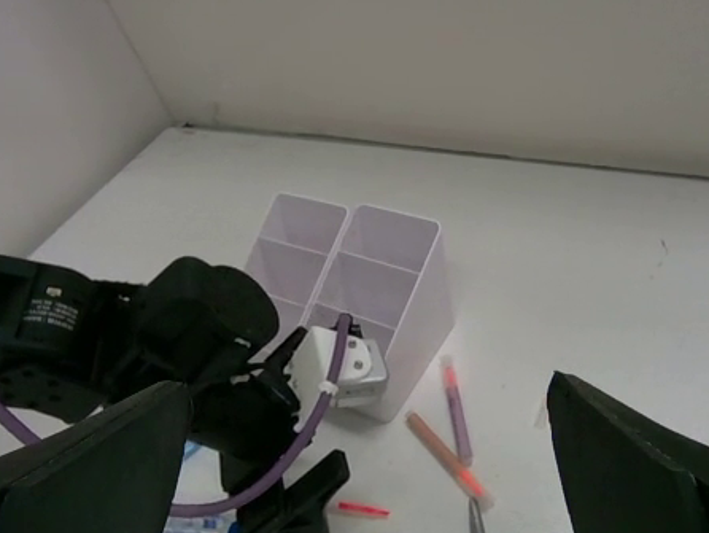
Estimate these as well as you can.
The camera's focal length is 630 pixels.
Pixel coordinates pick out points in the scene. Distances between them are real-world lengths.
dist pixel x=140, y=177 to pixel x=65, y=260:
7.4 inches.
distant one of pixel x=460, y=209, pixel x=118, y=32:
Pixel x=118, y=32.
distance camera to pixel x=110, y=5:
40.6 inches.
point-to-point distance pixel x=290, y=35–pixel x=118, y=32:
13.4 inches.
